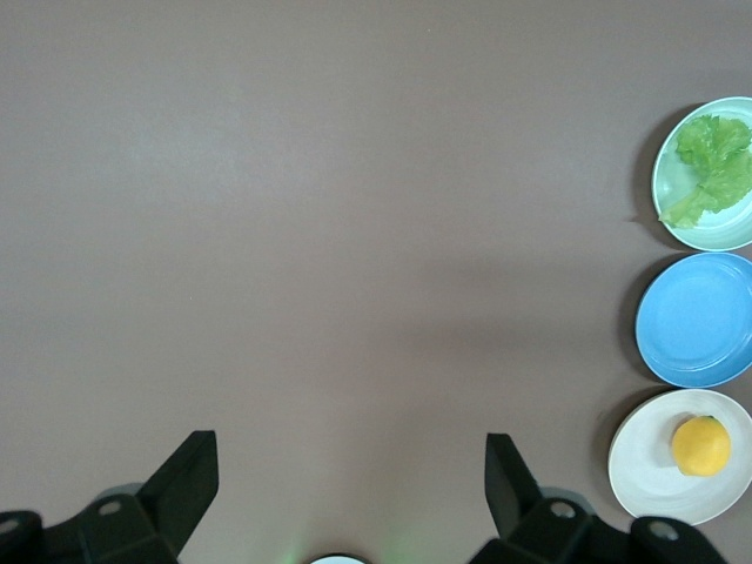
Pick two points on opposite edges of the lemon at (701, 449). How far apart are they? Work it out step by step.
Real size ≈ 8.4 cm
Opposite edges: (701, 416), (701, 476)
Size in pixels = 476 − 416 = 60 px
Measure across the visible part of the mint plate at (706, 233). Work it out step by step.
Real size ≈ 18.8 cm
Opposite edges: (701, 106), (701, 249)
Size in pixels = 249 − 106 = 143 px
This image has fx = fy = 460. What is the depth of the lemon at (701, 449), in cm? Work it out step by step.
Depth = focal length × real size ÷ size in pixels = 460 × 8.4 ÷ 60 = 64.4 cm
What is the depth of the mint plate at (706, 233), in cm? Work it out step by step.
Depth = focal length × real size ÷ size in pixels = 460 × 18.8 ÷ 143 = 60.5 cm
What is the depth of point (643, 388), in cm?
67.6
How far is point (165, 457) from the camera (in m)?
0.667
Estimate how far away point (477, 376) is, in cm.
66.2
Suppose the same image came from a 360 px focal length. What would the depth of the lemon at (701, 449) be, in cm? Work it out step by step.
Depth = focal length × real size ÷ size in pixels = 360 × 8.4 ÷ 60 = 50.4 cm
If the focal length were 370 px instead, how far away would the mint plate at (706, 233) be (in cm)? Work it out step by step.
Depth = focal length × real size ÷ size in pixels = 370 × 18.8 ÷ 143 = 48.6 cm
